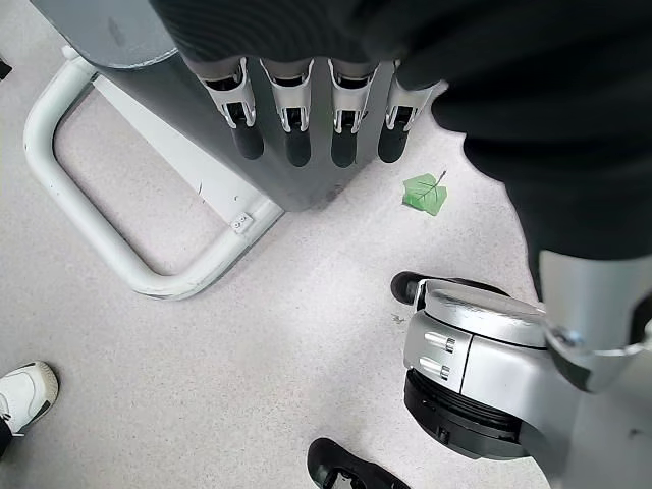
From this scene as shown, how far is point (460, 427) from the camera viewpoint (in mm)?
194

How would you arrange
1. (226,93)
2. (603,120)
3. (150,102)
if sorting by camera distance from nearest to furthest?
(603,120) → (226,93) → (150,102)

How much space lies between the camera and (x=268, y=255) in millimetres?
630

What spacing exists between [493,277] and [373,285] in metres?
0.205

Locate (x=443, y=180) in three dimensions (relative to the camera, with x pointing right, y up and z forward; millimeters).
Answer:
(209, 155, 602)

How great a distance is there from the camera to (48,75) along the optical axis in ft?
2.621

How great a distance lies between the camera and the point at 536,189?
0.062 metres

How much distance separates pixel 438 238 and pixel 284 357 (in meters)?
0.357

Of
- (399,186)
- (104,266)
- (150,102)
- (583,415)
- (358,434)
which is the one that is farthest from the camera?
(104,266)

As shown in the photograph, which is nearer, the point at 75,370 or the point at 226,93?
the point at 226,93

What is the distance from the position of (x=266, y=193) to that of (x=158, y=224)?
0.377 metres

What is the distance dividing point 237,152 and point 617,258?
0.885 feet

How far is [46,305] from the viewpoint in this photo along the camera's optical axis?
2.267 ft

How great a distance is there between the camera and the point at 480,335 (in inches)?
7.78

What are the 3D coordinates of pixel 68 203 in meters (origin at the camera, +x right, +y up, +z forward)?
(-0.556, 0.126, 0.674)

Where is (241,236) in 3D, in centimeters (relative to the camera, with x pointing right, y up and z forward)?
(-16.5, 4.7, 57.7)

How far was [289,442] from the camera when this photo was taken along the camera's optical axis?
0.569 m

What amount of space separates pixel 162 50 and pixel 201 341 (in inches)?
21.77

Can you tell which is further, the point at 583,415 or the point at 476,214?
the point at 476,214

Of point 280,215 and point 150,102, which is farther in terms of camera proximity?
point 280,215

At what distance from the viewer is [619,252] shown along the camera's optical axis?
2.45 inches

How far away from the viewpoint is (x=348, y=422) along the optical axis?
0.560 m

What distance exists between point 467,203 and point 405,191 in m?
0.113
